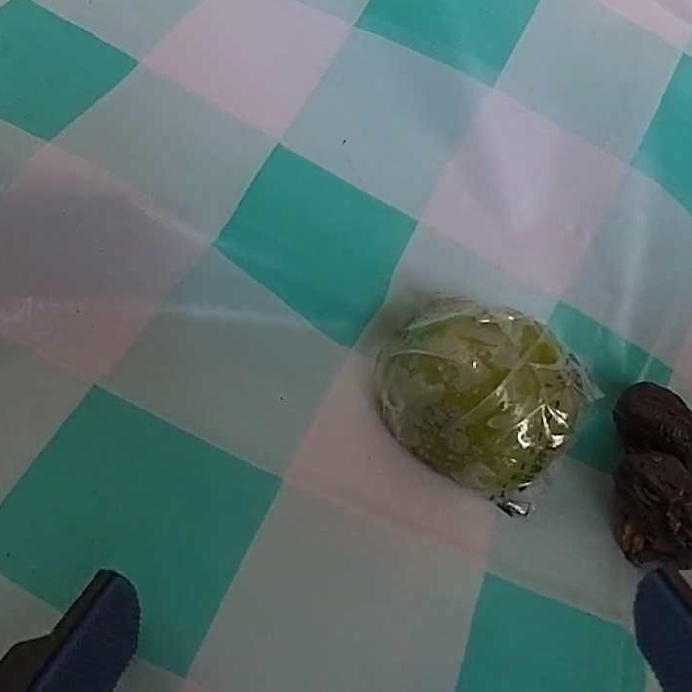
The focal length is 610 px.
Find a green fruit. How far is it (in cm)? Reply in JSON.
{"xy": [480, 392], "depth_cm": 16.0}
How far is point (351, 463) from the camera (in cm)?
16.3
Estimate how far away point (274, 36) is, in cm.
18.9
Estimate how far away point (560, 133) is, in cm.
19.8
